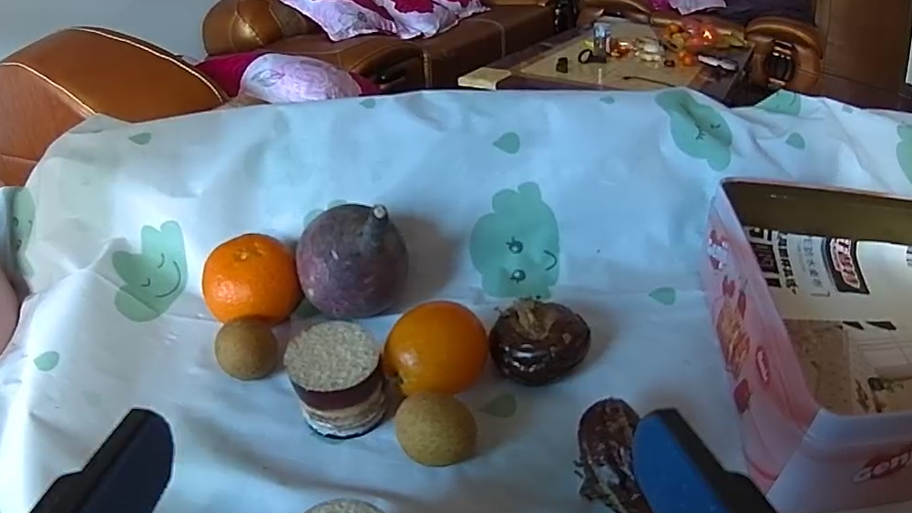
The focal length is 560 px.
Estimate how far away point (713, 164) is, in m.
0.26
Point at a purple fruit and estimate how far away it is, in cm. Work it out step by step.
Pixel: (349, 251)
Edge pixels: (296, 261), (407, 261)
Span in pixels = 407 − 296 = 111 px
Actual span ≈ 4.8 cm
Depth = focal length × actual span / span in pixels = 560 × 4.8 / 111 = 24.2 cm
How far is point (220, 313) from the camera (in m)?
0.24
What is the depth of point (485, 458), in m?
0.18
